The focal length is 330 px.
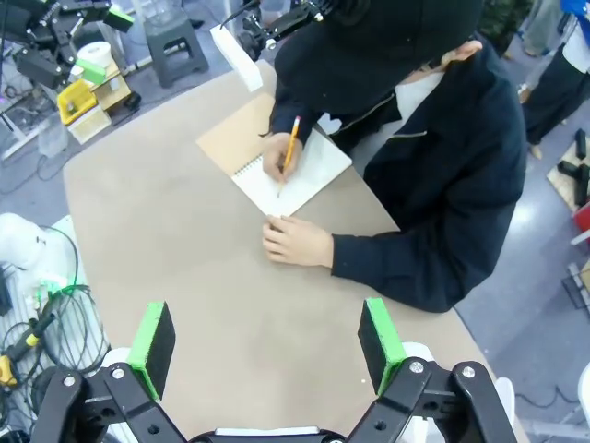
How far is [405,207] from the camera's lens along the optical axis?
65.6 centimetres

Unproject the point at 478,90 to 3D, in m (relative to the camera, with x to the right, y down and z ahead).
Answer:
(0.274, -0.207, 0.419)

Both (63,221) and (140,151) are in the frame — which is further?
(63,221)

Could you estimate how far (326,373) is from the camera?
53.3cm

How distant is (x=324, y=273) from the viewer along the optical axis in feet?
1.956

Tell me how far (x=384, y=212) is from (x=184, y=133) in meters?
0.473

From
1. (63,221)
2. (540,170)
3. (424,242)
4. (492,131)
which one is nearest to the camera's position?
(492,131)

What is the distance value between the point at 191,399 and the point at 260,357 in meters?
0.148

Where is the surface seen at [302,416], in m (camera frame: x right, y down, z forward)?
(0.012, 0.316, 0.507)

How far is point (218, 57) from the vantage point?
6.491 feet

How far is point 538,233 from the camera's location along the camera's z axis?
154.1 centimetres

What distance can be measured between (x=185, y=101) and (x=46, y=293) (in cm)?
60.6

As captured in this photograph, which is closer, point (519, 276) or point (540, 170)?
point (519, 276)

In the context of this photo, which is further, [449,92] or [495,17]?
[495,17]

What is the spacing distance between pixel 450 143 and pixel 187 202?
504 millimetres

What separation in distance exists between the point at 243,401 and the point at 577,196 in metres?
2.241

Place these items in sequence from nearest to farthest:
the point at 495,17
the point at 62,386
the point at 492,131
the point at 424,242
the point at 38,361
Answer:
the point at 62,386, the point at 492,131, the point at 424,242, the point at 38,361, the point at 495,17

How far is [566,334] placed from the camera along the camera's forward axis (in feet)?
4.355

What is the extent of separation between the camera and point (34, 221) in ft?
5.270

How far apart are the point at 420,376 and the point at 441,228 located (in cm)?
50.1

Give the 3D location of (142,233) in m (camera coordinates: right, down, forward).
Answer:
(-0.311, 0.007, 0.632)

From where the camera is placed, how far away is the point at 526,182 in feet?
5.479

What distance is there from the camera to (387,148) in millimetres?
614
